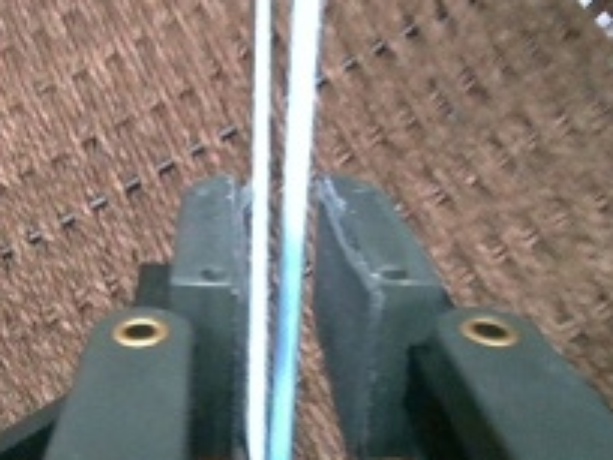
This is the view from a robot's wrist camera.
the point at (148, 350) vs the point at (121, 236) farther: the point at (121, 236)
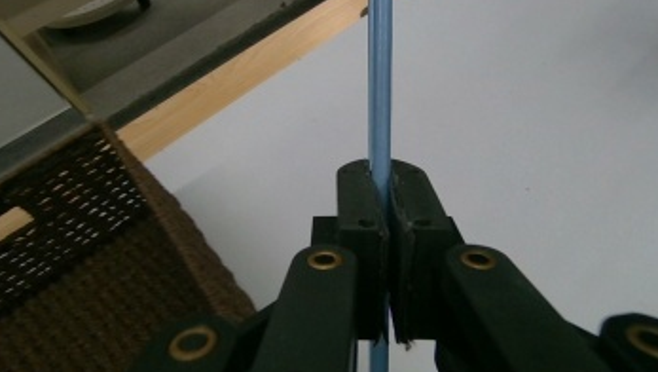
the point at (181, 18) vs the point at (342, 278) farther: the point at (181, 18)
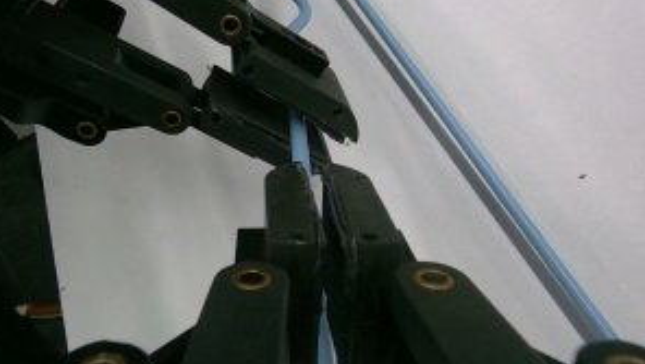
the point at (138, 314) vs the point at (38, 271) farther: the point at (38, 271)
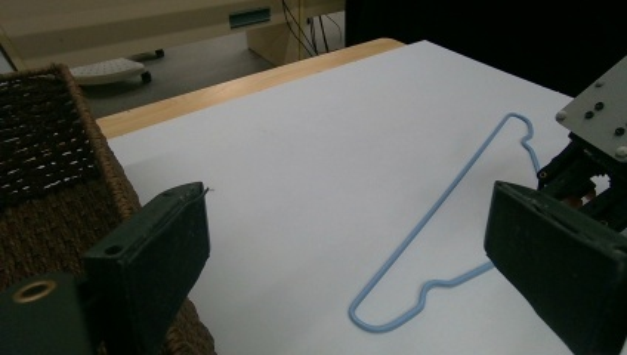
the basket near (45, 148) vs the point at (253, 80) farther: the point at (253, 80)
